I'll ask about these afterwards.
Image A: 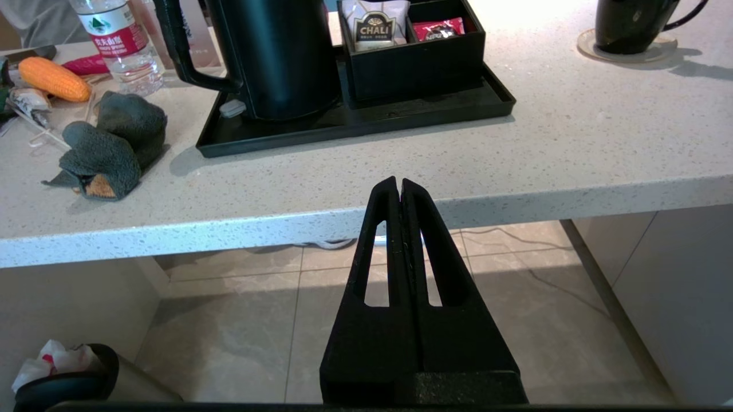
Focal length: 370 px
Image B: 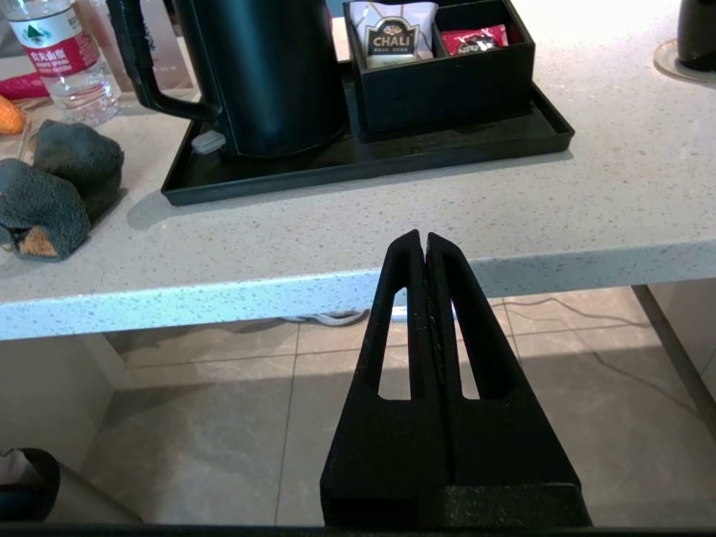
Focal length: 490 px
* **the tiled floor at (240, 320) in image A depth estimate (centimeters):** 130.1
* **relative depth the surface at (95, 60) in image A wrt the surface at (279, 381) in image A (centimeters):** -49.5
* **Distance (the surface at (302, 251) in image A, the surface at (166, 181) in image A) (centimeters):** 110.6
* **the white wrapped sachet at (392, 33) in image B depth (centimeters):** 48.0
